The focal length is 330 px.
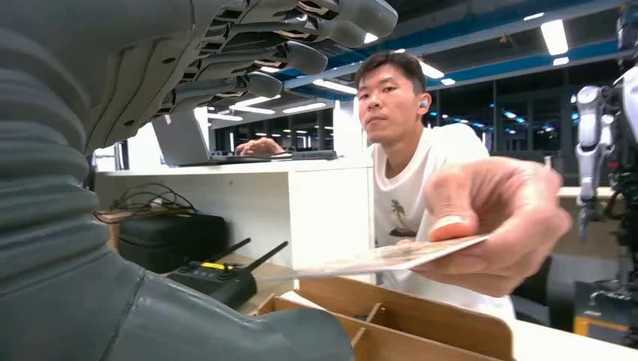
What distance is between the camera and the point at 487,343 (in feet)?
0.687

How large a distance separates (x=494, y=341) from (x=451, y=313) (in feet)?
0.098

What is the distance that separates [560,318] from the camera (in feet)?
2.254

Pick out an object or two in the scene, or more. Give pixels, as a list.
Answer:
- card [384,256]

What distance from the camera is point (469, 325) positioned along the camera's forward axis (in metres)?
0.217

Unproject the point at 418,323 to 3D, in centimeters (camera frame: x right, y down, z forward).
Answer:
(7.3, 10.4, 24.1)

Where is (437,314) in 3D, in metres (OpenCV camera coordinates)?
(0.083, 0.094, 0.231)

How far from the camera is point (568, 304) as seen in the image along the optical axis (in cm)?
70.0

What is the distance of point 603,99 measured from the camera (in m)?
1.571

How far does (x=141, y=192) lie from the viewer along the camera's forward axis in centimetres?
101.9

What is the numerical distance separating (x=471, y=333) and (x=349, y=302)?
0.100m

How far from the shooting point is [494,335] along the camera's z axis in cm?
20.7

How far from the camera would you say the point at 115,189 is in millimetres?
1036
